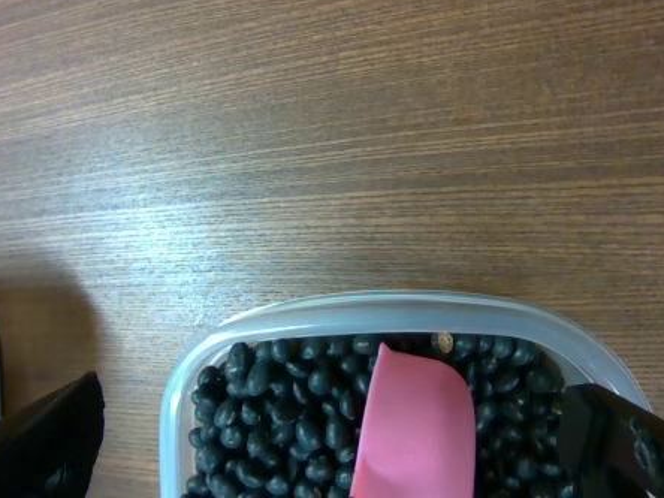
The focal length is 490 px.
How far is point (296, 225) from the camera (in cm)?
24.7
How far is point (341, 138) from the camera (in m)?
0.242
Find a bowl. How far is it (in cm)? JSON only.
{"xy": [379, 311], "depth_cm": 15.7}
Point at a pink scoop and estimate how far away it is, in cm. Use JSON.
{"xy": [419, 431], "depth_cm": 14.3}
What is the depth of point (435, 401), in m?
0.150
